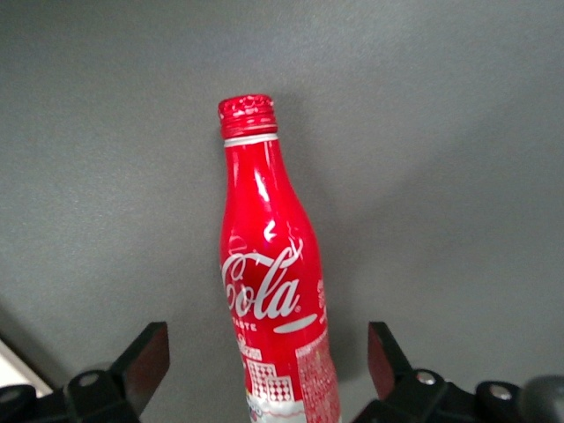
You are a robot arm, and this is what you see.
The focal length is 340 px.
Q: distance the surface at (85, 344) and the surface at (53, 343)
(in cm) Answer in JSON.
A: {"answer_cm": 1.9}
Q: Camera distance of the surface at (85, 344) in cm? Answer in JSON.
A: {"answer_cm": 20.7}
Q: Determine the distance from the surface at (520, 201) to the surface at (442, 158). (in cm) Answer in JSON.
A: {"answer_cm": 5.7}
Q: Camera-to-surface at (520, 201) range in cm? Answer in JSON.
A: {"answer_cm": 20.5}
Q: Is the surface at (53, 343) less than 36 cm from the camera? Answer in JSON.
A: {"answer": true}
